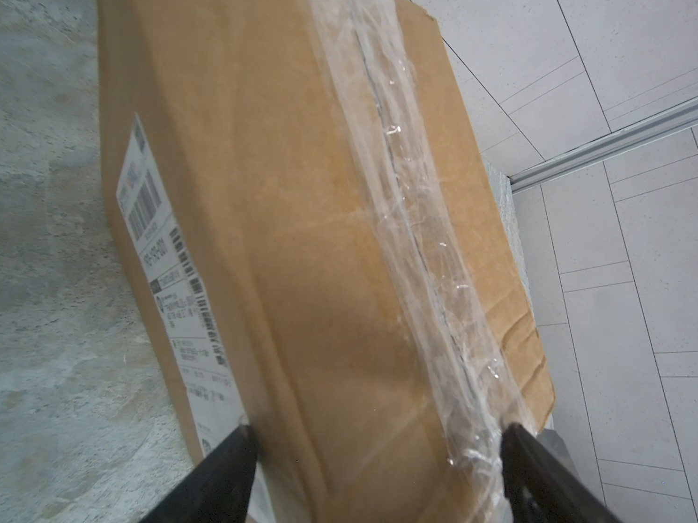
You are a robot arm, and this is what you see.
Prompt: Does the left side of the frame lie nearer to the white shipping label @ (161, 254) than the right side does?
Response: Yes.

Prompt: Would a small leftward shift of the gripper, as seen by the wrist camera, take it away from or toward the white shipping label @ (161, 254)?
Response: Toward.

